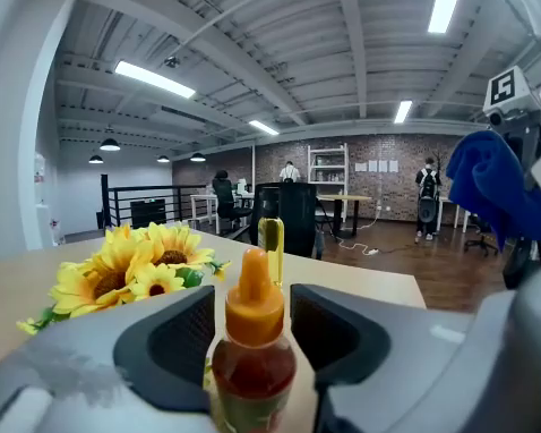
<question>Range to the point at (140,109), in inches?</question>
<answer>106.8 in</answer>
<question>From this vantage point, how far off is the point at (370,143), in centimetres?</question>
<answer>381.2 cm</answer>
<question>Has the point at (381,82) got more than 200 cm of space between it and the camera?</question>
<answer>yes</answer>
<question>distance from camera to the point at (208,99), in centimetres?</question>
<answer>298.6 cm</answer>
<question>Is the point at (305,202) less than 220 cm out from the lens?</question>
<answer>yes</answer>
